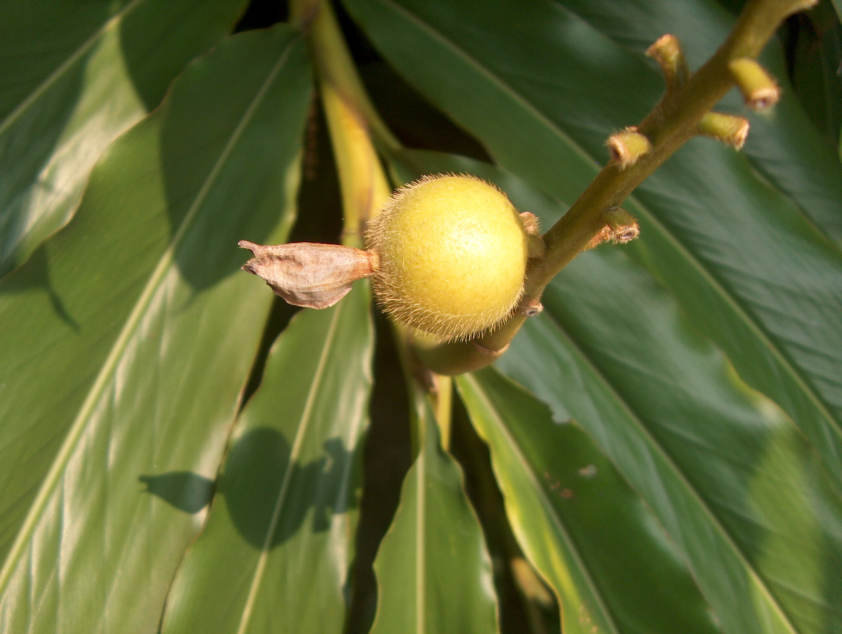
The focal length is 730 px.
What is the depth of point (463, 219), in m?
0.10
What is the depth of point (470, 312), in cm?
10.8
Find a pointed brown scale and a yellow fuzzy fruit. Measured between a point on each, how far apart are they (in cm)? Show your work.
Pointed brown scale: at (310, 270), depth ≈ 10.8 cm
Yellow fuzzy fruit: at (448, 255), depth ≈ 10.4 cm
Gap across the image ≈ 2.1 cm
Depth gap = 10.8 - 10.4 = 0.4 cm
Distance = √(gap across the image² + depth gap²) = √(2.1² + 0.4²) = 2.1 cm
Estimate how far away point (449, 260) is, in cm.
10.4
